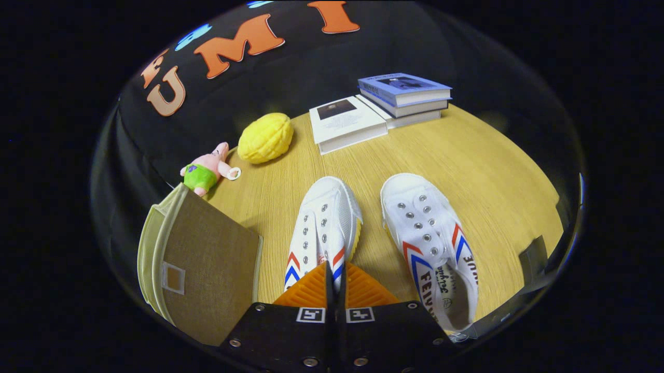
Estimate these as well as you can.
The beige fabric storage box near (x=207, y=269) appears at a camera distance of 13.2 cm.
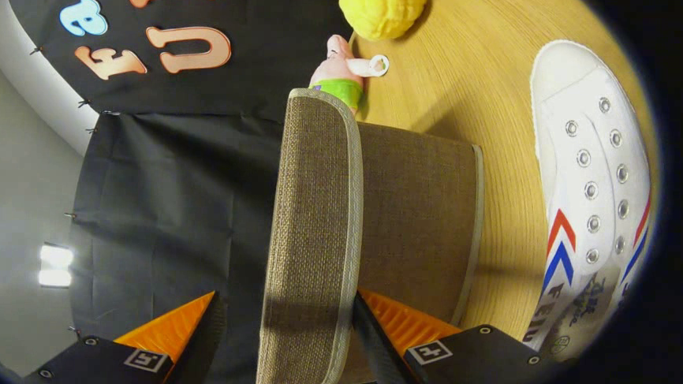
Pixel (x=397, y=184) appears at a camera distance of 18.4 cm.
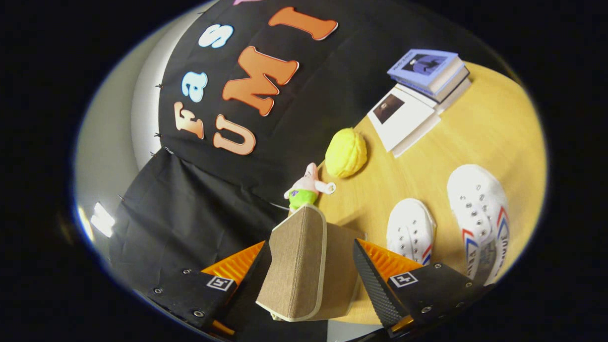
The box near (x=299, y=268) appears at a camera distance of 19.7 cm.
